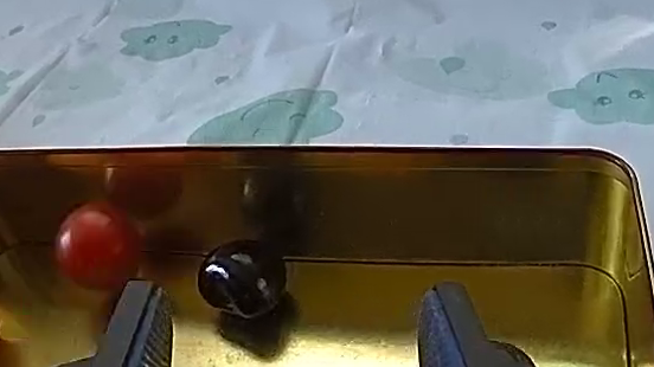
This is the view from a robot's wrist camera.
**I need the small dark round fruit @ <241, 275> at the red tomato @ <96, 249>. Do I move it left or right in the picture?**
left

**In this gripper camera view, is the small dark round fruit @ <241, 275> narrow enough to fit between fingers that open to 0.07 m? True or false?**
true

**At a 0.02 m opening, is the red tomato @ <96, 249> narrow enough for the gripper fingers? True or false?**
false

